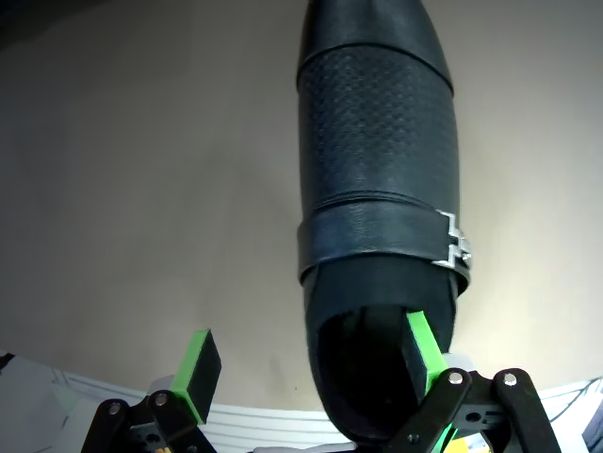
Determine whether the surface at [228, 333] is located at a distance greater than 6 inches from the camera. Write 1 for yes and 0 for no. 1
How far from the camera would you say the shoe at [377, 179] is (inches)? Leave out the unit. 5.1
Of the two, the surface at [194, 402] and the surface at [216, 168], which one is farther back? surface at [216, 168]
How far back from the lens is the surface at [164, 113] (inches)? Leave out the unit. 7.8
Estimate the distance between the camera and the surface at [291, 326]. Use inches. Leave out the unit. 9.5
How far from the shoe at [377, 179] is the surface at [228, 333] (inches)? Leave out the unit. 6.9
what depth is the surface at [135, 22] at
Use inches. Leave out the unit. 7.0
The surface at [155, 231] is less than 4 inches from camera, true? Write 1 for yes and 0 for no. 0
